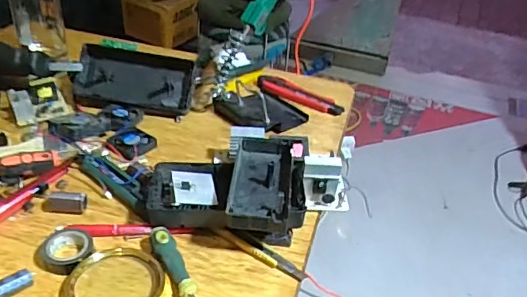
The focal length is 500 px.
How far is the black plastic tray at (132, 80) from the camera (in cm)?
74.8
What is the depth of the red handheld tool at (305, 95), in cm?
79.8
